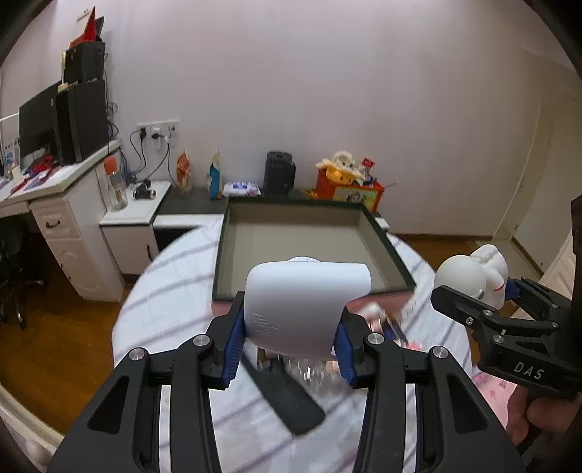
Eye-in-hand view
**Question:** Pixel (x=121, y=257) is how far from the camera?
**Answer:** 934 mm

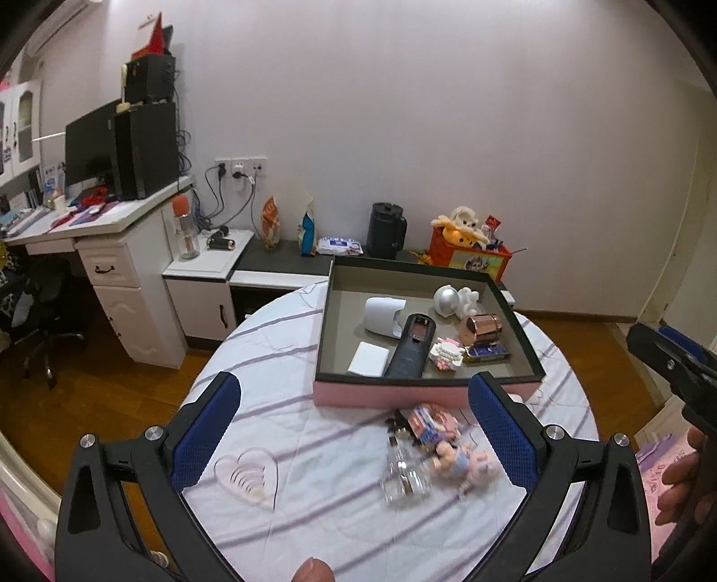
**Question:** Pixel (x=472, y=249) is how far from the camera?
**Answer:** 1036 mm

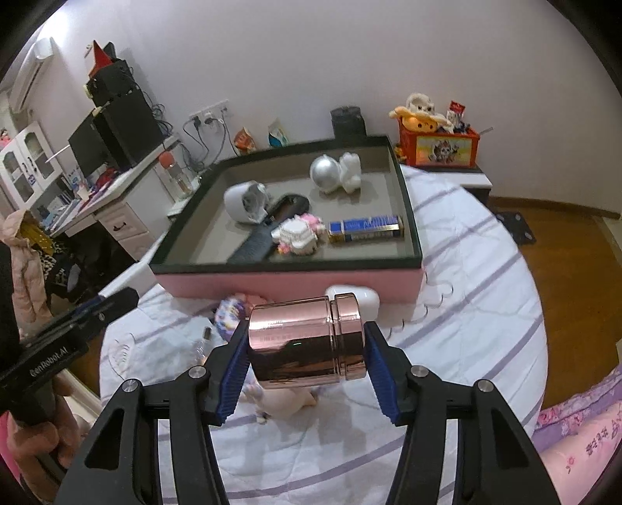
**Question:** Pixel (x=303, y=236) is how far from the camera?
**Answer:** 237 mm

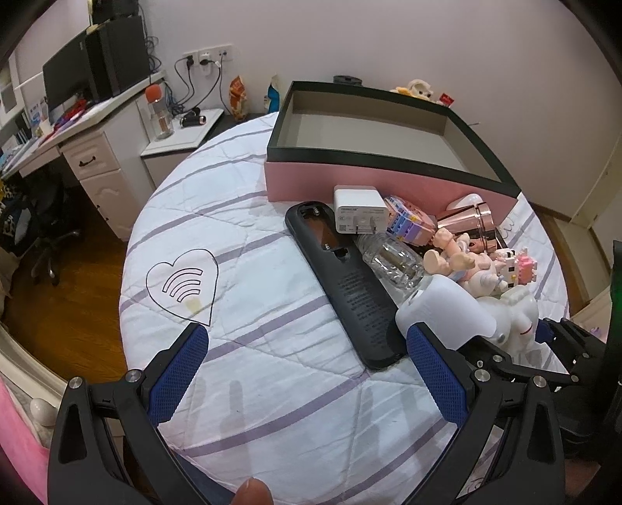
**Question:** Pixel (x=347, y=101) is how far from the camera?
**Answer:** 330 mm

